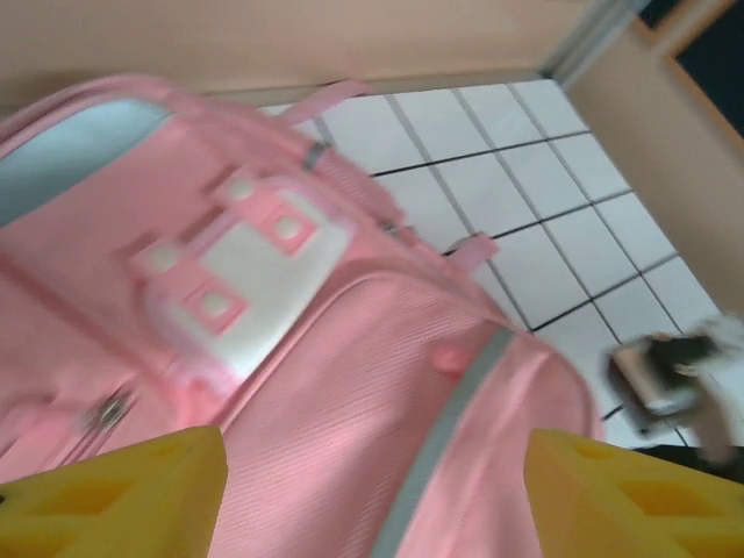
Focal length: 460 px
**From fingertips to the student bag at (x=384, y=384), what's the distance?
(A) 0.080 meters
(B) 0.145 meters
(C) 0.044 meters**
B

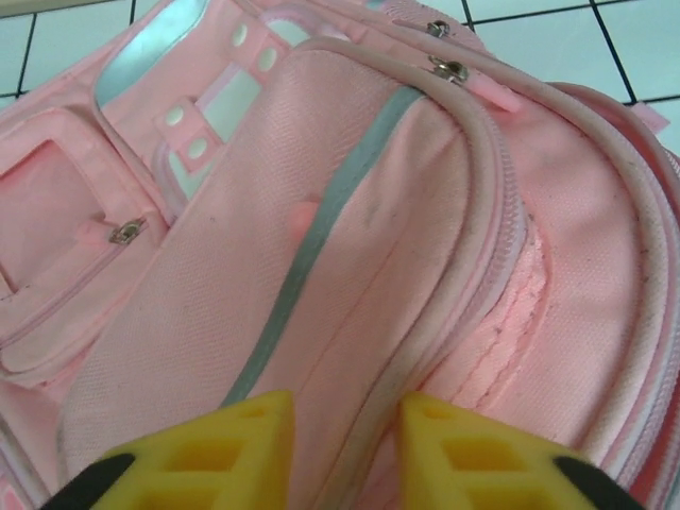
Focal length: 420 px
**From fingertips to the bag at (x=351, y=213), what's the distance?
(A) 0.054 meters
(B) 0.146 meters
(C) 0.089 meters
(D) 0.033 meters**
A

